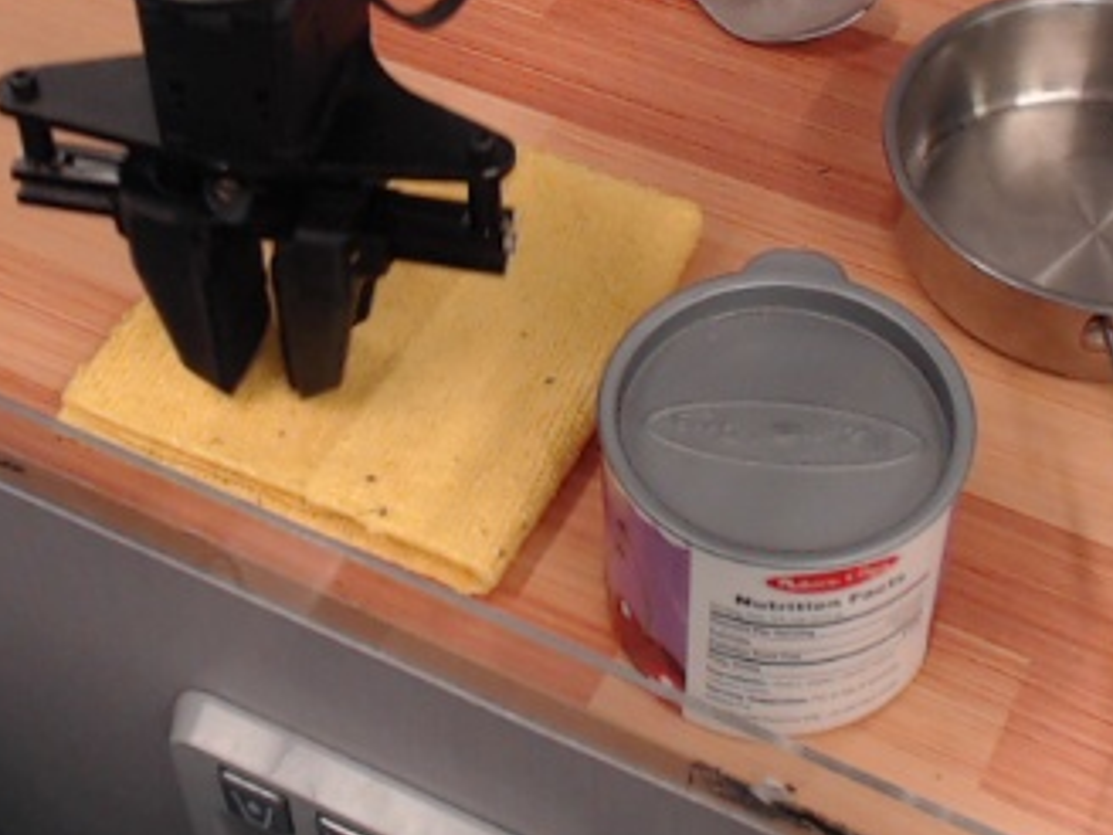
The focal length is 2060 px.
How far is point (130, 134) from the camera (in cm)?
39.2
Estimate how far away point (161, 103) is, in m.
0.38
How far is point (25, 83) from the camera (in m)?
0.40
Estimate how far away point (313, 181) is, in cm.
40.7
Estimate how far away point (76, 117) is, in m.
0.40
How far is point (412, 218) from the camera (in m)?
0.40
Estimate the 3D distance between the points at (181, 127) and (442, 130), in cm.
4.9
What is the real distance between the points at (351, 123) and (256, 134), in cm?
2.0
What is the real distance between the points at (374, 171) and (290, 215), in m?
0.03
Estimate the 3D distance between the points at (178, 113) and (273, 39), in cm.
3.0
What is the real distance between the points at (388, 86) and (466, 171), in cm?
2.8
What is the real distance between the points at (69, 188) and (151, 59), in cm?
5.2
